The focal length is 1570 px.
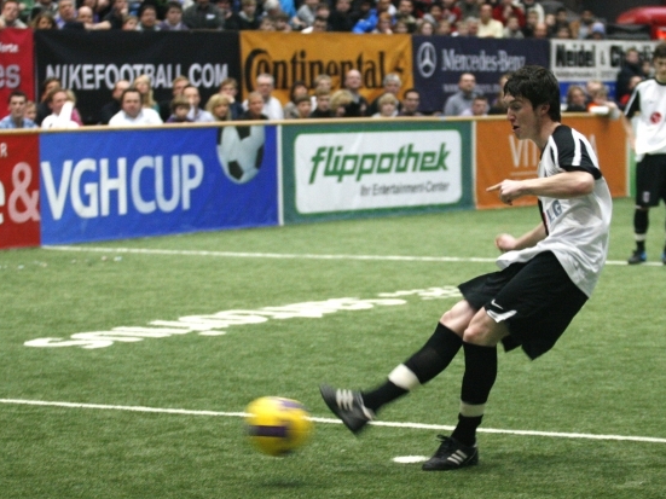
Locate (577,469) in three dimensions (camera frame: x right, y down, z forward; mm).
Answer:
(999, 900, 6391)

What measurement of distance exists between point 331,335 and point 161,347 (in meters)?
1.15

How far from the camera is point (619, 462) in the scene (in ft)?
21.4

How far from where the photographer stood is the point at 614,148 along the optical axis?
23.3m

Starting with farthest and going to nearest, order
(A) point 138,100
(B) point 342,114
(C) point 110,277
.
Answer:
(B) point 342,114
(A) point 138,100
(C) point 110,277

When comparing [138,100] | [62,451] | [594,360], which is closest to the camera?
[62,451]

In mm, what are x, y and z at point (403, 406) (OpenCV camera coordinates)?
(354, 793, 7903)

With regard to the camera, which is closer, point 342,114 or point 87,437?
point 87,437

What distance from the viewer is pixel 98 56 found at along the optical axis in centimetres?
1950

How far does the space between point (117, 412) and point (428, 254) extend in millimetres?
8058

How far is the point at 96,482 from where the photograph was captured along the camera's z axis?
6258 mm

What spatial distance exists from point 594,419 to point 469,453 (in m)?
1.19

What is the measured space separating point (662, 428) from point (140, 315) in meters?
5.07

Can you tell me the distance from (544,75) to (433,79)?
1833 cm

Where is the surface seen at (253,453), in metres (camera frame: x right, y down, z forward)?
(-0.34, 0.88, 6.80)

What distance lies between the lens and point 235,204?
18.3 metres

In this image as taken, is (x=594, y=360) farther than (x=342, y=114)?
No

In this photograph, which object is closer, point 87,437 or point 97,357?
point 87,437

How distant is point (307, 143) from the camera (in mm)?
19017

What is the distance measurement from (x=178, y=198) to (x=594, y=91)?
30.7ft

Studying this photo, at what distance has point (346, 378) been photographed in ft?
28.4

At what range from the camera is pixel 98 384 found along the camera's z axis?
337 inches

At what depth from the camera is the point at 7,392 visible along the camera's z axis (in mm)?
8383
